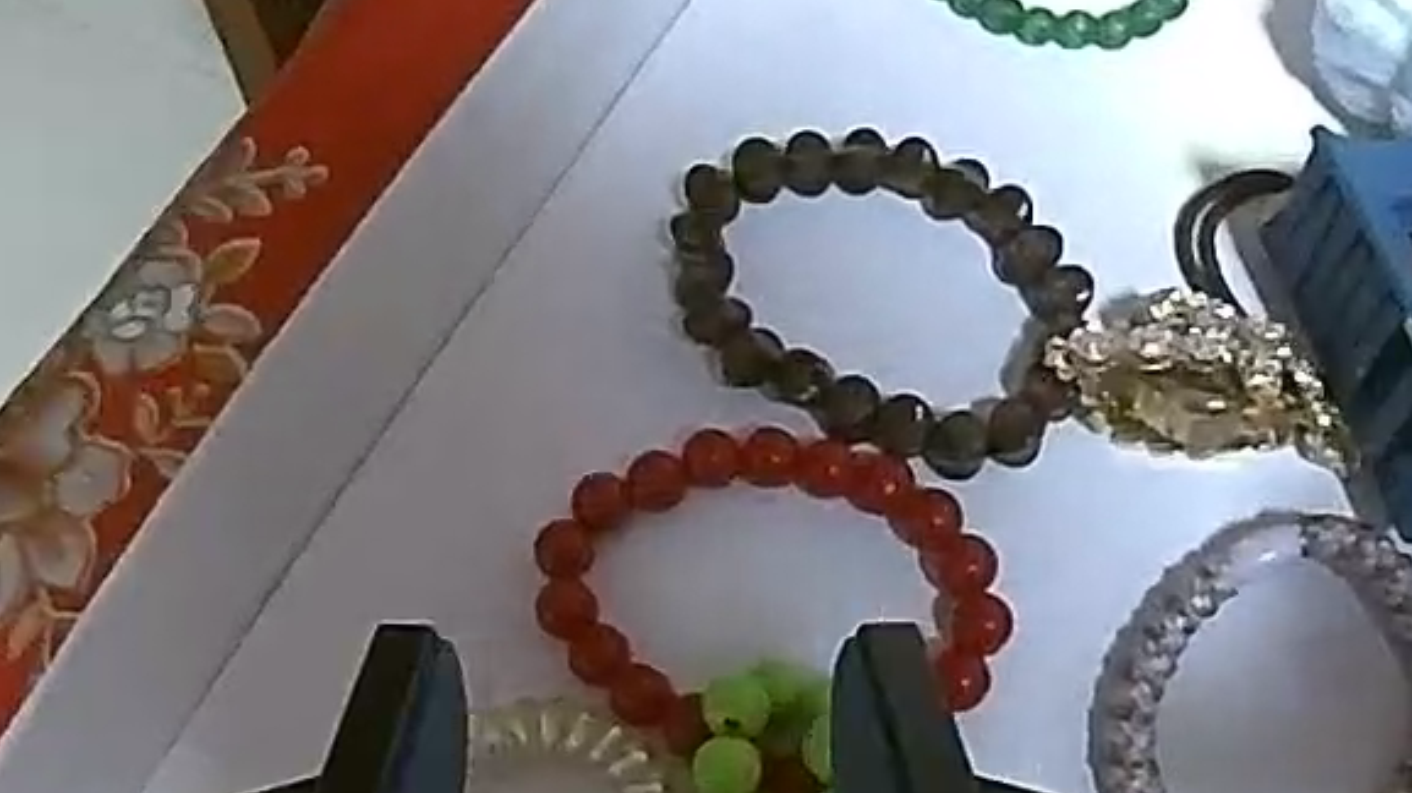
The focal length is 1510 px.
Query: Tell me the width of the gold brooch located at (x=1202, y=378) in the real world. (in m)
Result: Approx. 0.025 meters.
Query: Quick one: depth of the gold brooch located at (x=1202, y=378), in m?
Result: Approx. 0.225 meters.
